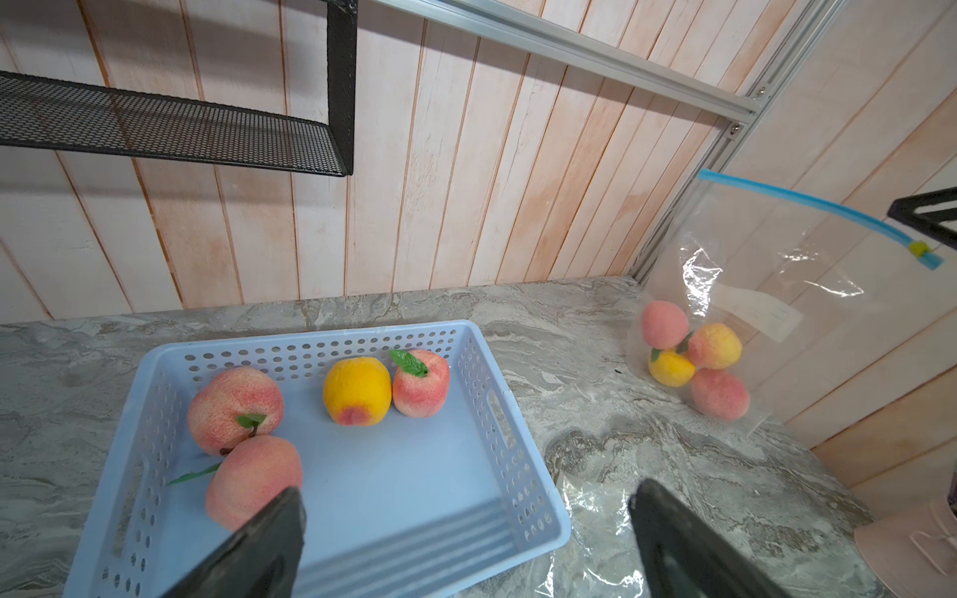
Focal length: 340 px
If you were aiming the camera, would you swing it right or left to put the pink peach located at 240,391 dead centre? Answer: Left
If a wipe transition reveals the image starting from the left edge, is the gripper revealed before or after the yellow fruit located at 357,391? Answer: After
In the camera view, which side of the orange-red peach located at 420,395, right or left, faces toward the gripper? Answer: Right
